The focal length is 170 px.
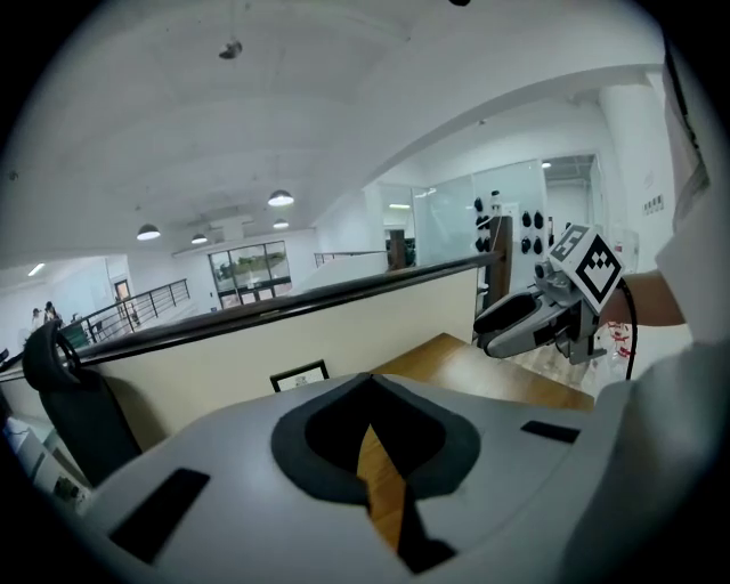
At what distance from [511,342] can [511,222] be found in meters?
1.436

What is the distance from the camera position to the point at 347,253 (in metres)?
4.280

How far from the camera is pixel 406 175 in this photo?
3356 millimetres

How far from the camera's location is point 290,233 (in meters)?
6.179

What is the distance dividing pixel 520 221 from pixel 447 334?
2955 millimetres

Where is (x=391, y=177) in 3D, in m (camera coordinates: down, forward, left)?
(-2.365, 3.221, -0.502)

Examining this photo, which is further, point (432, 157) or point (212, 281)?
point (212, 281)

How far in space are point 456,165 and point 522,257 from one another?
218.1cm

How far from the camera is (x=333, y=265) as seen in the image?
82.06 inches

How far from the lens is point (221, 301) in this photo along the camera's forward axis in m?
5.673

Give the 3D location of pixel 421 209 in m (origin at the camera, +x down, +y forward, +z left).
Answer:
(-1.948, 3.835, -1.292)

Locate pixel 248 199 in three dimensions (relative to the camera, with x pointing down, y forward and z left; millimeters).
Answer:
(-2905, 4472, 3820)

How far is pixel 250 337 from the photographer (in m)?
0.366

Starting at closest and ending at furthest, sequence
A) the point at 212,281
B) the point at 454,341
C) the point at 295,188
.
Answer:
the point at 454,341 < the point at 295,188 < the point at 212,281

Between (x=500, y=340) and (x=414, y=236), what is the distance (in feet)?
13.648

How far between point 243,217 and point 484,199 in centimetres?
676.9

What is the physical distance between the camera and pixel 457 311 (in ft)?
2.473

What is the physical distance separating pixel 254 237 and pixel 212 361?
700.0 cm

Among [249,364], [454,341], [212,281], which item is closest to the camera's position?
[249,364]

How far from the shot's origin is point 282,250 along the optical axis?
6.309 meters

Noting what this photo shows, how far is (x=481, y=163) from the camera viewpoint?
2379mm

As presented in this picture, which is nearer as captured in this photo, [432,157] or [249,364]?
[249,364]

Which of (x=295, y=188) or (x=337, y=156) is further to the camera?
(x=295, y=188)
